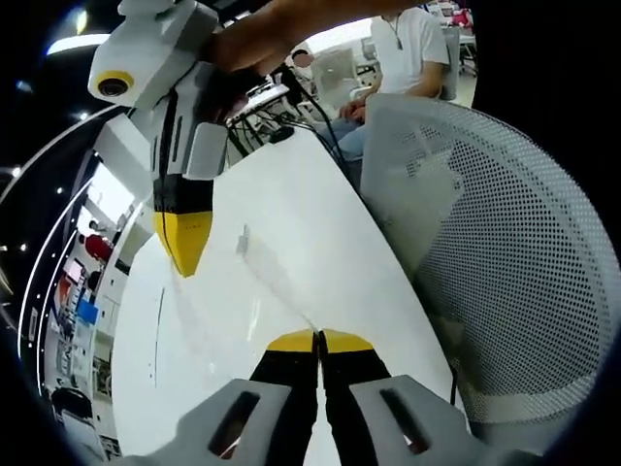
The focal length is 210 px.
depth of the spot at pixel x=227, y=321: 30.5 cm
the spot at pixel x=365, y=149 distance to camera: 29.0 cm
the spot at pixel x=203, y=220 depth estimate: 11.0 cm
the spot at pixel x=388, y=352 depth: 18.4 cm
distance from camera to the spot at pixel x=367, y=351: 8.1 cm
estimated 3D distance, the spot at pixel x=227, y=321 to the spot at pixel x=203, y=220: 26.5 cm
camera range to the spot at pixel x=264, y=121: 197.0 cm
